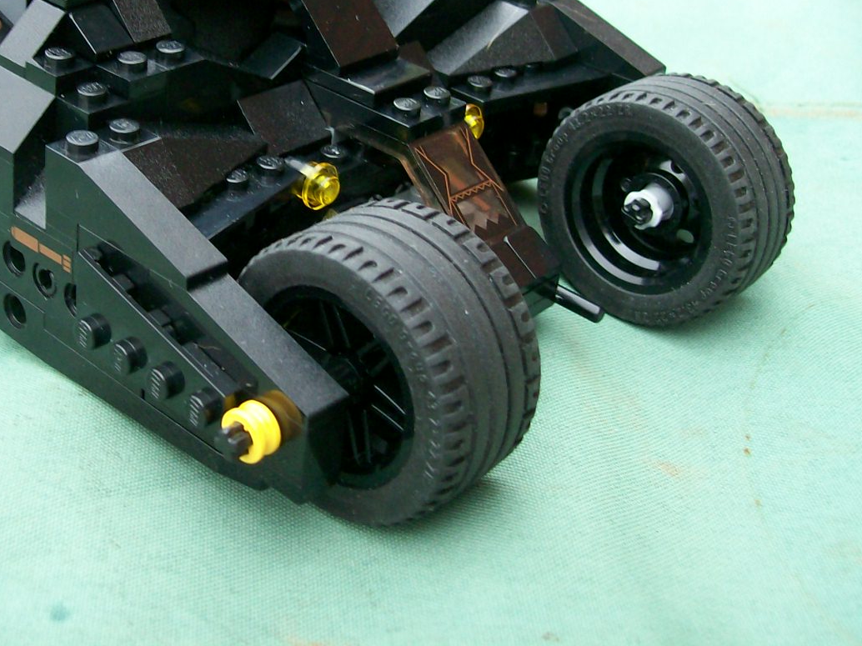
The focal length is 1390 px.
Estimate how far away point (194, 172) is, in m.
0.22
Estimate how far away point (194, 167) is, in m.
0.22
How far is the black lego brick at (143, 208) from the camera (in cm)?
20.4
